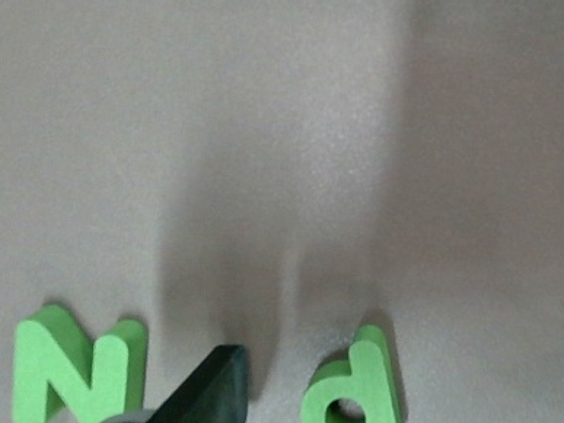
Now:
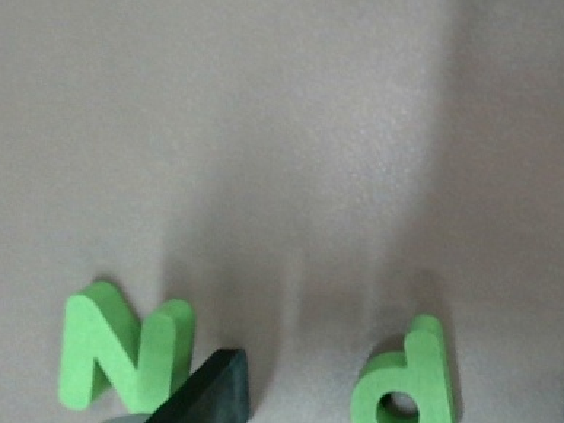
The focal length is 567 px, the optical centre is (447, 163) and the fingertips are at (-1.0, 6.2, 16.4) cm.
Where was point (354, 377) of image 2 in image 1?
[304, 385]
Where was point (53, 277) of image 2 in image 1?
[1, 303]
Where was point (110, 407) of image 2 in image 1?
out of view
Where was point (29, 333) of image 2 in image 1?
out of view
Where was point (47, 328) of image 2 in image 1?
out of view
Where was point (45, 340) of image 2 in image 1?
out of view
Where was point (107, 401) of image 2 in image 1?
[62, 421]
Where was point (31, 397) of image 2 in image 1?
out of view
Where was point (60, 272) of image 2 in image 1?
[8, 297]
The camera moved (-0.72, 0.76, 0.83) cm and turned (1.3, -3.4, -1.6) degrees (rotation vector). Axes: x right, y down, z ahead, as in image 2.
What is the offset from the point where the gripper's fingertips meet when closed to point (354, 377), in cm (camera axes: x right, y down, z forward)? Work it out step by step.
In image 1: (304, 385)
Lens distortion: small
Without the rotation = (304, 385) rotated by (-1.3, 3.4, 1.6) degrees = (332, 393)
Shift in x = 332 - 354 = -22 px
Pixels from centre = 332 - 447 = -115 px
Depth = (focal length * move right - pixels from centre * move ahead) / shift = (567 * (-0.72) - (-115) * 0.83) / (-22) = (-408.24 - (-95.45)) / (-22) = -312.79 / (-22) = 14.2 cm
Right of the camera = (x - centre x) * depth / focal length = (354 - 447) * 14.2 / 567 = -2.3 cm
Down from the camera = (y - centre y) * depth / focal length = (377 - 163) * 14.2 / 567 = 5.4 cm
Offset = (right, down, depth) - fingertips = (-2.3, 5.4, 14.2) - (-1.0, 6.2, 16.4) = (-1.3, -0.8, -2.2) cm
Would closing now pinch that exact spot? maybe
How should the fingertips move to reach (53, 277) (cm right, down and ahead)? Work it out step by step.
In image 1: (1, 303)
Lens distortion: small
Without the rotation = (1, 303) rotated by (-1.3, 3.4, 1.6) degrees = (47, 299)
Shift in y = 299 - 277 = 22 px
Pixels from centre = 299 - 163 = 136 px
Depth = (focal length * move down - pixels from centre * move ahead) / shift = (567 * 0.76 - 136 * 0.83) / 22 = (430.92 - 112.88) / 22 = 318.04 / 22 = 14.5 cm
Right of the camera: about -10.2 cm
Down from the camera: about 3.0 cm
Offset = (right, down, depth) - fingertips = (-10.2, 3.0, 14.5) - (-1.0, 6.2, 16.4) = (-9.2, -3.2, -1.9) cm
Would closing now pinch that exact spot? no
